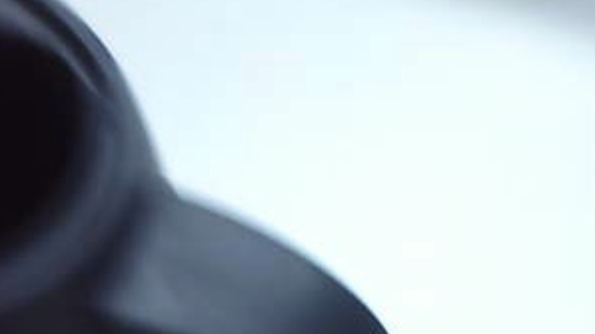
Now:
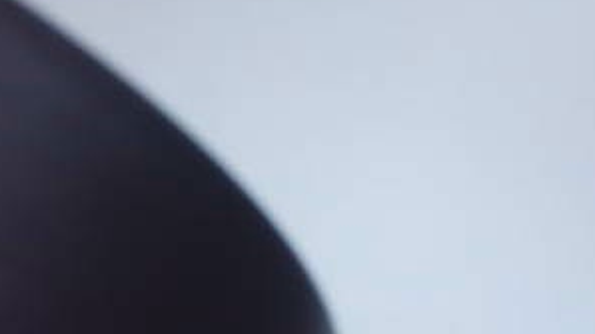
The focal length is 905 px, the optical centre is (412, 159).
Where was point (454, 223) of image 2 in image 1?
[500, 246]
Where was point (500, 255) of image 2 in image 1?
[532, 264]
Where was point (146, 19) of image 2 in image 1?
[304, 137]
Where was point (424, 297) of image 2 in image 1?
[483, 291]
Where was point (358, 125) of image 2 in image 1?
[435, 190]
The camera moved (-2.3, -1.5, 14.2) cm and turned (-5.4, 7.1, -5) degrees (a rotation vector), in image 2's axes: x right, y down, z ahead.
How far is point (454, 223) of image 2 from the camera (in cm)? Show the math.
Match in image 1: (500, 246)
Lens distortion: small
Without the rotation = (500, 246) rotated by (5.4, -7.1, 5) degrees = (383, 163)
Disparity in x = 383 − 454 = -71 px
Pixels from centre = 383 − 412 = -29 px
Depth = (focal length × move right − pixels from centre × move ahead) / disparity = (905 × (-2.3) − (-29) × 14.2) / (-71) = (-2081.5 − (-411.8)) / (-71) = -1669.7 / (-71) = 23.5 cm
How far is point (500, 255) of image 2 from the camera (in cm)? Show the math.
Match in image 1: (532, 264)
Lens distortion: small
Without the rotation = (532, 264) rotated by (5.4, -7.1, 5) degrees = (413, 183)
Disparity in x = 413 − 500 = -87 px
Pixels from centre = 413 − 412 = 1 px
Depth = (focal length × move right − pixels from centre × move ahead) / disparity = (905 × (-2.3) − 1 × 14.2) / (-87) = (-2081.5 − 14.2) / (-87) = -2095.7 / (-87) = 24.1 cm
